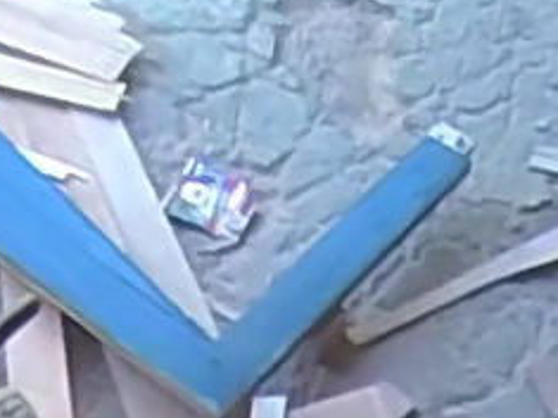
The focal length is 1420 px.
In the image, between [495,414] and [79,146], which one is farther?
[79,146]

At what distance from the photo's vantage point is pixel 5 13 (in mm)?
1769

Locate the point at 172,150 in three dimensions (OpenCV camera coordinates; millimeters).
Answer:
(-124, -68, 1664)

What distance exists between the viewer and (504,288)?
156.7 cm

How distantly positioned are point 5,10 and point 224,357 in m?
0.583

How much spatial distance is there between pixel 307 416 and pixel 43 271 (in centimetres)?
31.4

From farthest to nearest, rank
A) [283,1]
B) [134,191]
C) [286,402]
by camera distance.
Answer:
[283,1] → [134,191] → [286,402]

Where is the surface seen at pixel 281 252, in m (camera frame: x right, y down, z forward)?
(0.003, 0.049, 1.604)

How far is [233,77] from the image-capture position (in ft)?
5.642

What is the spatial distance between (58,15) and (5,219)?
1.238 ft

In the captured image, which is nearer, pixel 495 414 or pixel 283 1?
pixel 495 414

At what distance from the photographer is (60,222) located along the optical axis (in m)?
1.529

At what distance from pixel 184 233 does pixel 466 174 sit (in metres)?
0.329

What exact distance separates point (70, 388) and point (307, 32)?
1.917 feet

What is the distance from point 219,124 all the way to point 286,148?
0.084 meters

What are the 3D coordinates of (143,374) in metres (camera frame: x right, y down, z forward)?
(-0.134, 0.164, 1.442)

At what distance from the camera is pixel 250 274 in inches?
62.22

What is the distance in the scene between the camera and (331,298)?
1.492 meters

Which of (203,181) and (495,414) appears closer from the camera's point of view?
(495,414)

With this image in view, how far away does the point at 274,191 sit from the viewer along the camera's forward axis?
1.643m

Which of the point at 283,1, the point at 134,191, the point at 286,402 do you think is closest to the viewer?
the point at 286,402

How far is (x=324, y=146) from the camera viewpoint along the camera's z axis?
168.5 centimetres

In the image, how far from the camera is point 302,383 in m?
1.447
